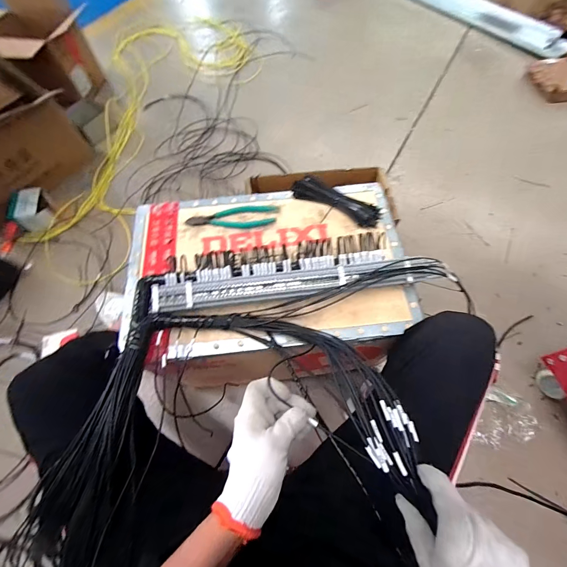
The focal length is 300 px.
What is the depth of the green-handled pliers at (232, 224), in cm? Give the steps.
Opposite edges: (185, 221), (276, 219)
Actual size across the view ≈ 18.1 cm
Size in pixels = sqrt((276 - 185)^2 + (221 - 219)^2) = 91 px
Depth = focal length * actual size / size in pixels = 300 * 18.1 / 91 = 59.7 cm
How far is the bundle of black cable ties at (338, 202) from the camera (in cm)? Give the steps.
Opposite edges: (293, 183), (379, 220)
Actual size across the view ≈ 18.5 cm
Size in pixels = sqrt((379 - 293)^2 + (220 - 183)^2) = 94 px
Depth = focal length * actual size / size in pixels = 300 * 18.5 / 94 = 59.0 cm
